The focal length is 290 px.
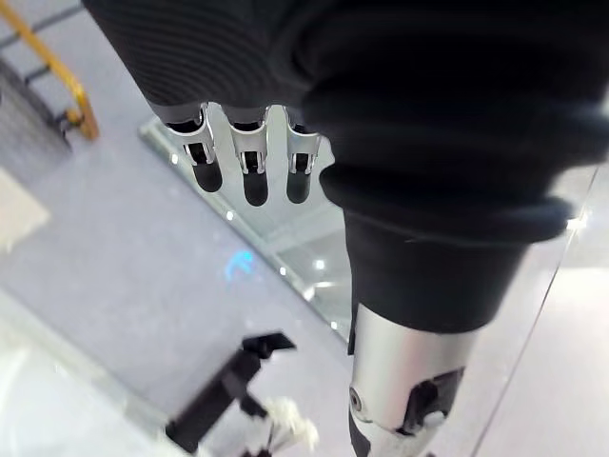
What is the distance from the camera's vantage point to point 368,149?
61 mm

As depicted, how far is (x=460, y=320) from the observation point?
0.108m

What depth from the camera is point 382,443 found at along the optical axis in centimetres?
16.0

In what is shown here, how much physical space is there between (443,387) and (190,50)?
141 millimetres

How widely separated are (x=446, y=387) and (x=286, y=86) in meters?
0.126

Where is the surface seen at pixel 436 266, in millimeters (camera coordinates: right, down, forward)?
(38, 8, 86)

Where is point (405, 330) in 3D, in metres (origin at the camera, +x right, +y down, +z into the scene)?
(0.035, 0.034, 0.105)

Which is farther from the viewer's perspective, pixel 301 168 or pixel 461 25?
pixel 301 168

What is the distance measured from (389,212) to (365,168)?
0.012 metres

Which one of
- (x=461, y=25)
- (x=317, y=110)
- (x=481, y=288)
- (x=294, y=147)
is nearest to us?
(x=461, y=25)

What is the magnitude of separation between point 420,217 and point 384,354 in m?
0.073

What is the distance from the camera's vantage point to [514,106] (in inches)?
1.76

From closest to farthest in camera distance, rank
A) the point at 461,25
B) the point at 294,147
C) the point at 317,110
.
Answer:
the point at 461,25 → the point at 317,110 → the point at 294,147

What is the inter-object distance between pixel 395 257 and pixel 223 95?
6.6cm

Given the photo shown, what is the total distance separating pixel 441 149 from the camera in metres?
0.052

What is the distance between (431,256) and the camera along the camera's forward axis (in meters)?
0.080

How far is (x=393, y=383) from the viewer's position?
0.122m

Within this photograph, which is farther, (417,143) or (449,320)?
(449,320)

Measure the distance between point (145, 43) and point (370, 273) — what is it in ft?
0.289

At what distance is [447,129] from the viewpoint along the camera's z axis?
0.163 ft

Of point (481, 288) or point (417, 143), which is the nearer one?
point (417, 143)

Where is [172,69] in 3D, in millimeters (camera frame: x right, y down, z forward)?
(-32, -40, 68)

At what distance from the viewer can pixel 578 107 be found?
43 millimetres
